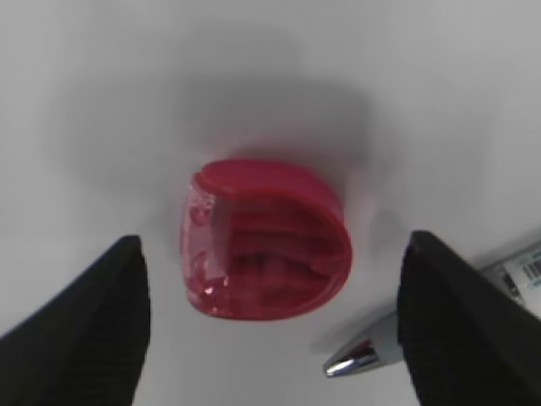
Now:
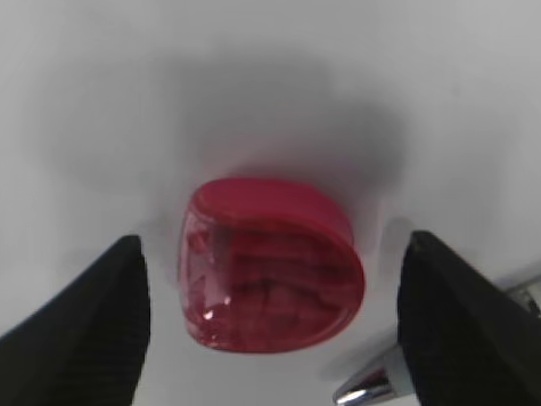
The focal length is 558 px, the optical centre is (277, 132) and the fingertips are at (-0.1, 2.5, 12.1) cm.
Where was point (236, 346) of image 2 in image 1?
[233, 314]
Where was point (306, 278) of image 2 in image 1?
[299, 250]
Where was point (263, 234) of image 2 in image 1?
[260, 209]
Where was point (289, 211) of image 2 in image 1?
[284, 188]
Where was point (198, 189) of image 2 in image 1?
[199, 170]
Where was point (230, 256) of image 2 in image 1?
[229, 230]
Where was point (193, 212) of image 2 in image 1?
[195, 189]
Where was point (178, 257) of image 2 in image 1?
[180, 232]
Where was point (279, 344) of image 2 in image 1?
[273, 312]
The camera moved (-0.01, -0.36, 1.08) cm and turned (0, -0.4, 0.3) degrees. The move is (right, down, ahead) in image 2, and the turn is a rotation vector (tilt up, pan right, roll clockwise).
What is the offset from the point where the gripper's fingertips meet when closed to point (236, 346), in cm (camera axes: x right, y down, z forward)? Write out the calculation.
Same point in image 1: (233, 314)
Lens distortion: small
With the camera's turn undone = (233, 314) rotated by (0, 0.4, -0.3) degrees = (238, 314)
Disparity in y = 314 − 346 = -32 px
Pixels from centre = 314 − 132 = 182 px
Depth = (focal length × move down − pixels from centre × move ahead) ÷ disparity = (558 × (-0.36) − 182 × 1.08) ÷ (-32) = (-200.88 − 196.56) ÷ (-32) = -397.44 ÷ (-32) = 12.4 cm
Right of the camera = (x − centre x) × depth ÷ focal length = (236 − 277) × 12.4 ÷ 558 = -0.9 cm
Down from the camera = (y − centre y) × depth ÷ focal length = (346 − 132) × 12.4 ÷ 558 = 4.8 cm
From the fingertips = (right, down, depth) − fingertips = (-0.9, 4.8, 12.4) − (-0.1, 2.5, 12.1) = (-0.8, 2.3, 0.3) cm
Is that point where the fingertips would close? no
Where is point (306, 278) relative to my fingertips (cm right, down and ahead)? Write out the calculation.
Same point in image 1: (299, 250)
Lens distortion: small
With the camera's turn undone = (299, 250) rotated by (0, 0.4, -0.3) degrees = (304, 250)
Disparity in y = 250 − 278 = -28 px
Pixels from centre = 250 − 132 = 118 px
Depth = (focal length × move down − pixels from centre × move ahead) ÷ disparity = (558 × (-0.36) − 118 × 1.08) ÷ (-28) = (-200.88 − 127.44) ÷ (-28) = -328.32 ÷ (-28) = 11.7 cm
Right of the camera = (x − centre x) × depth ÷ focal length = (306 − 277) × 11.7 ÷ 558 = 0.6 cm
Down from the camera = (y − centre y) × depth ÷ focal length = (278 − 132) × 11.7 ÷ 558 = 3.1 cm
From the fingertips = (right, down, depth) − fingertips = (0.6, 3.1, 11.7) − (-0.1, 2.5, 12.1) = (0.7, 0.6, -0.4) cm
Is that point where the fingertips would close? yes
